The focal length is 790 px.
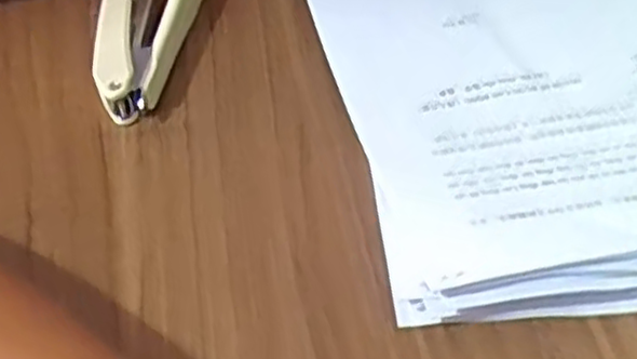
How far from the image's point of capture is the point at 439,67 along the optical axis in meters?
0.359

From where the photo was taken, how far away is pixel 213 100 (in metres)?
0.366

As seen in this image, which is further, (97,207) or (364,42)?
(364,42)

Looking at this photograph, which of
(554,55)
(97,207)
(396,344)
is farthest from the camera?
(554,55)

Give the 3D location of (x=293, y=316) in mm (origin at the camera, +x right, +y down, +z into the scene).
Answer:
(-10, 51, 296)

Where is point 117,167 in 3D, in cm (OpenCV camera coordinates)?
(-8.7, -0.6, 33.8)

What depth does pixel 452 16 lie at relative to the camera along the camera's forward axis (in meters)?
0.381

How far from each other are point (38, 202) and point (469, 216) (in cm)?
17.6

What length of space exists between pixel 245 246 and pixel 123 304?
0.179ft

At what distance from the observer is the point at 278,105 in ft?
1.202

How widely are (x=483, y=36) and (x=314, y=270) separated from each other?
14.1 cm

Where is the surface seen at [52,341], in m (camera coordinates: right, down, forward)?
(-0.083, 0.050, 0.237)

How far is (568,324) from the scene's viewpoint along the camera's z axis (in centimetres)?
30.1

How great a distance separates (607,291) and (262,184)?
0.453 feet

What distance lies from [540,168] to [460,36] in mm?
81

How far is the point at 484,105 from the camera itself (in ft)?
1.137

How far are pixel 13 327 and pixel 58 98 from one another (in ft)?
0.506

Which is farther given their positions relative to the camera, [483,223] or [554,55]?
[554,55]

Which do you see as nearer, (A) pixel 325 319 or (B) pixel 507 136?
(A) pixel 325 319

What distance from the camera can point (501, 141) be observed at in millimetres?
334

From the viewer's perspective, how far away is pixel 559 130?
0.338m

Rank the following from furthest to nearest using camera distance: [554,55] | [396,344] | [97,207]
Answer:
[554,55] > [97,207] > [396,344]

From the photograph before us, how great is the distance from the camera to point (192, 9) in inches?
15.59
